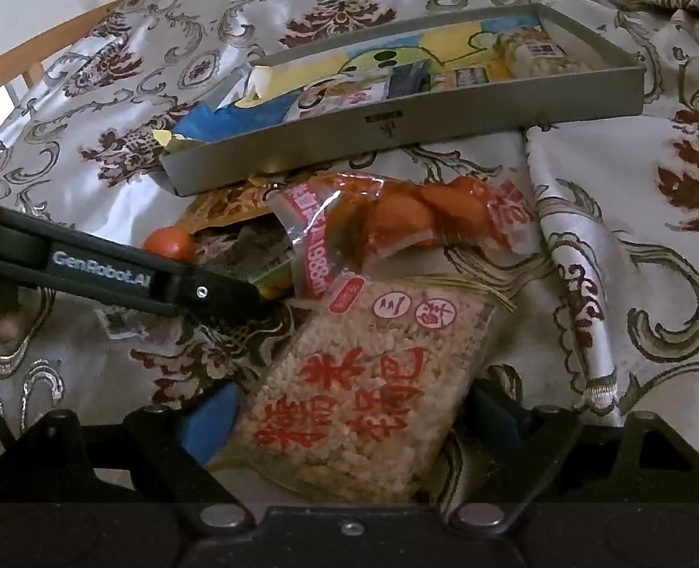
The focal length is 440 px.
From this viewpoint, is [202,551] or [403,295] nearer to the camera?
[202,551]

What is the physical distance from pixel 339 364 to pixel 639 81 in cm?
26.6

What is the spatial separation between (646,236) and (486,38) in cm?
33.2

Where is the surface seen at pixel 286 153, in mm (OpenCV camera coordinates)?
(-43, -88, 289)

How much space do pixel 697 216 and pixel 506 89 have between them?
0.14 meters

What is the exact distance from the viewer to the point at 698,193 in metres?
0.18

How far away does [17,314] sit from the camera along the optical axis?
0.14m

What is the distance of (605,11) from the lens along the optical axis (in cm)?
34.7

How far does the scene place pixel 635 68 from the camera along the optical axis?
0.22 metres

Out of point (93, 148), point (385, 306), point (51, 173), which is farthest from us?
point (93, 148)

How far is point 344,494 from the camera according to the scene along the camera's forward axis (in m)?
0.11

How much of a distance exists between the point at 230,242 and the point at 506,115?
0.625ft

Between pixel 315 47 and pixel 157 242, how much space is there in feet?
1.12

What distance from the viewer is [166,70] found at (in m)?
0.54

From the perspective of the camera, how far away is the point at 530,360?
0.15m

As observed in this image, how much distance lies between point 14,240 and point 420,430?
0.431 ft

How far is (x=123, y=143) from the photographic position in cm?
37.0

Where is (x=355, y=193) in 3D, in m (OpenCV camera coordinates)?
(0.003, -0.044, 0.210)

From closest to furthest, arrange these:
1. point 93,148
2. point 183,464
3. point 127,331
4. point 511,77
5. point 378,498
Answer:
point 183,464 → point 378,498 → point 127,331 → point 511,77 → point 93,148

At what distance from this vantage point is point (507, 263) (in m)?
0.20

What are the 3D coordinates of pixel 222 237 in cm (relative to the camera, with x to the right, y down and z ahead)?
(-7.9, -2.9, 26.5)

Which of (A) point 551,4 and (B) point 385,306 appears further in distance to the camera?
(A) point 551,4

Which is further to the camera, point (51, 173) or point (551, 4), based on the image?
point (551, 4)
